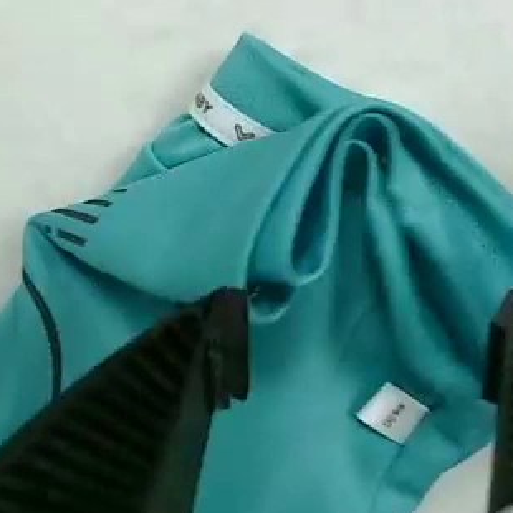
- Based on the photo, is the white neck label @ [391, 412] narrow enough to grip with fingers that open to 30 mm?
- yes
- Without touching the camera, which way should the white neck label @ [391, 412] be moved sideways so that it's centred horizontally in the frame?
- left
